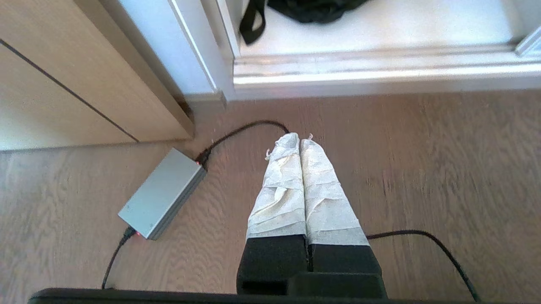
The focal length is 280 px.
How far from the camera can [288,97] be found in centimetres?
82.1

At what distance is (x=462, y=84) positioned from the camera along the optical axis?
75.7 centimetres

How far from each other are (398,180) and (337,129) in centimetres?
21.1

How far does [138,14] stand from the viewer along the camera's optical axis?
19.99 inches

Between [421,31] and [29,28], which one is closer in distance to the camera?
[29,28]

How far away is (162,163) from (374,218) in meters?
0.562

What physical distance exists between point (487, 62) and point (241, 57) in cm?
67.3

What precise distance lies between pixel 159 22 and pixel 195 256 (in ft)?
1.760

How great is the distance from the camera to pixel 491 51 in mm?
736

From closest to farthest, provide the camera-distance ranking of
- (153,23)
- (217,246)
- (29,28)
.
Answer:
(29,28), (153,23), (217,246)

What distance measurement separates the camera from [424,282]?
24.46 inches

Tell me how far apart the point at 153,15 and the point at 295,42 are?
1.354 feet

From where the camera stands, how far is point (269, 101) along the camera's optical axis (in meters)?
0.823

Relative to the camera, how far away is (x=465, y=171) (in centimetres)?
70.3

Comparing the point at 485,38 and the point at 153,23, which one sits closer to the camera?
the point at 153,23

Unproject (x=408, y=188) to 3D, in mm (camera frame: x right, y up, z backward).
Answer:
(350, -84, -699)

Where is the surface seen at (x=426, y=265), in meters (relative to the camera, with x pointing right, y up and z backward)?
(0.361, -0.256, -0.633)

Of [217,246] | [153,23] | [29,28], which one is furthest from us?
[217,246]

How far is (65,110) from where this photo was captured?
1.970ft

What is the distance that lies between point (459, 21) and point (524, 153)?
402mm

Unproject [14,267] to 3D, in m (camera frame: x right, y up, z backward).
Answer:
(-0.675, -0.294, -0.715)

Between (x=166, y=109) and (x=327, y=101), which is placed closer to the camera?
(x=166, y=109)

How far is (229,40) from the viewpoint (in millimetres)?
742
